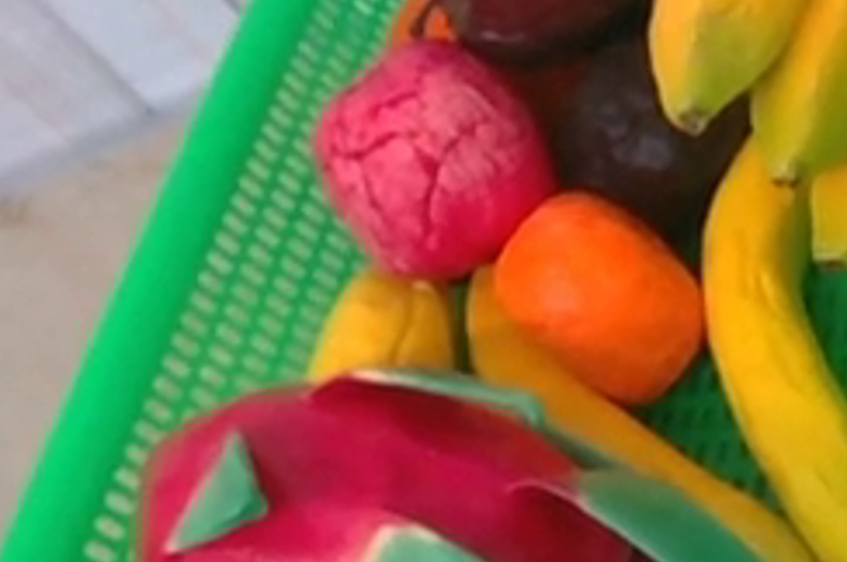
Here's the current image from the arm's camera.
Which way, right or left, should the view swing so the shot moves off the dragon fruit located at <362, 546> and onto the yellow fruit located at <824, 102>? Right.
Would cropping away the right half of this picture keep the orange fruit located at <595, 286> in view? No.
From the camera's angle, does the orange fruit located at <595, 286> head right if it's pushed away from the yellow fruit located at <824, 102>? No.
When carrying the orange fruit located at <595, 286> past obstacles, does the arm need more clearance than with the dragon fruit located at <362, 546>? No.
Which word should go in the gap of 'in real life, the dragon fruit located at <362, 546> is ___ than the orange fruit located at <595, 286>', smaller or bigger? Bigger.
